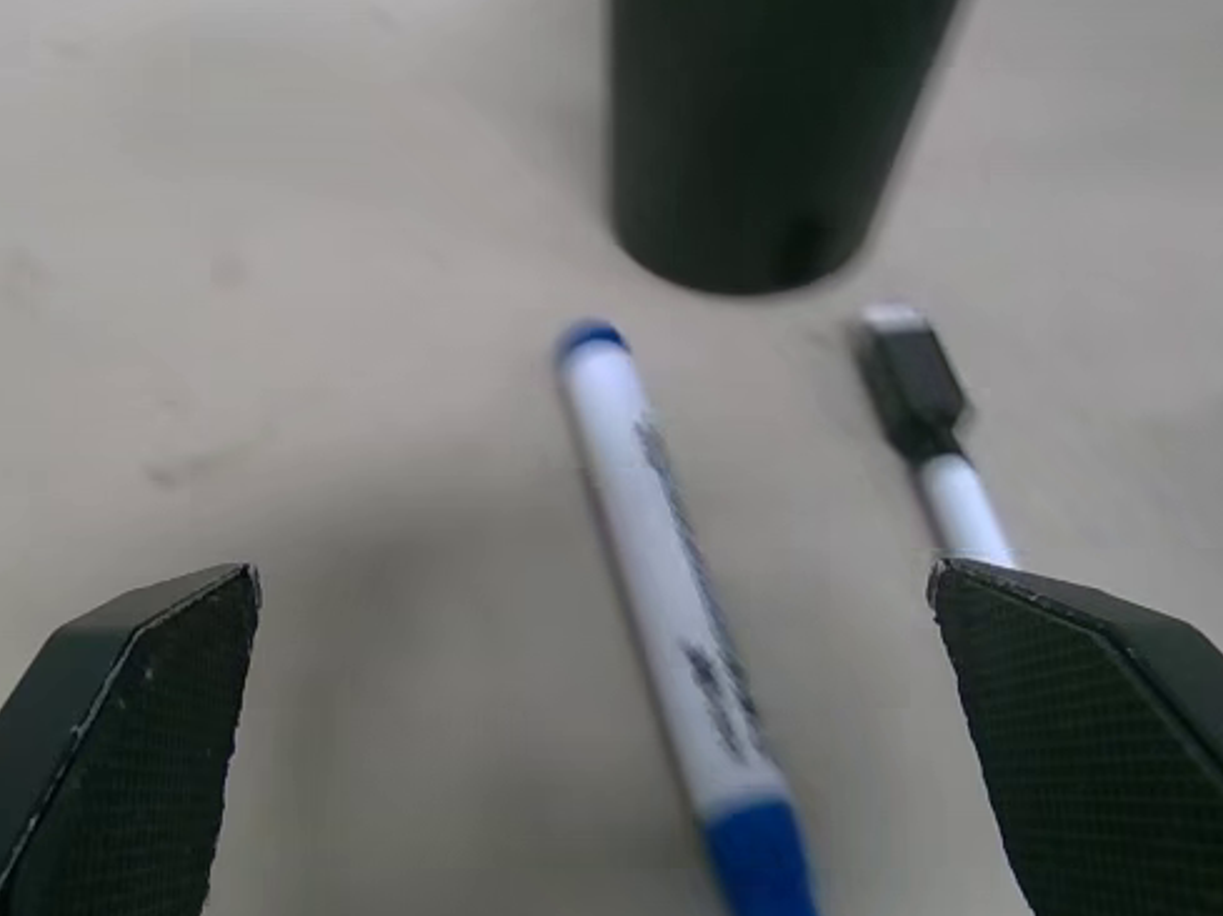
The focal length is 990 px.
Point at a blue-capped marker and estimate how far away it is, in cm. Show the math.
Pixel: (689, 687)
Edge pixels: (655, 706), (743, 676)
Span in pixels = √((743 - 655)² + (706 - 676)²) = 93 px
Actual span ≈ 1.3 cm
Distance = focal length × actual span / span in pixels = 990 × 1.3 / 93 = 13.8 cm
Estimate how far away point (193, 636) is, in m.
0.085
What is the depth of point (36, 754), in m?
0.064
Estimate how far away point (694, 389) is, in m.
0.188
